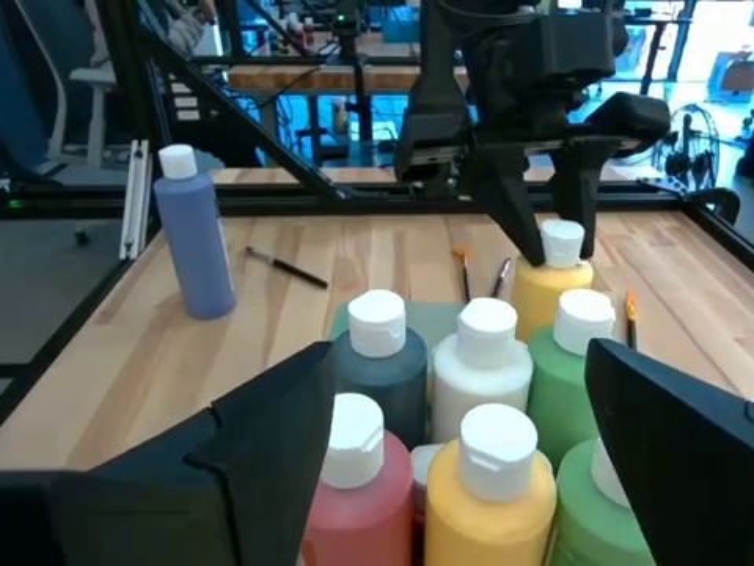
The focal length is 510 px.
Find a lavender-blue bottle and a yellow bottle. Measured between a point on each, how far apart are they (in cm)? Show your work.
Lavender-blue bottle: at (184, 187), depth ~ 43.2 cm
Yellow bottle: at (492, 486), depth ~ 17.6 cm
Gap in the image plane ~ 27.2 cm
Depth gap = 43.2 - 17.6 = 25.6 cm
Total distance = sqrt(gap in the image plane**2 + depth gap**2) = sqrt(27.2**2 + 25.6**2) = 37.4 cm
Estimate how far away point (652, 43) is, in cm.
441.5
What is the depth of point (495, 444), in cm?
17.4
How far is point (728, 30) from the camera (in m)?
4.407
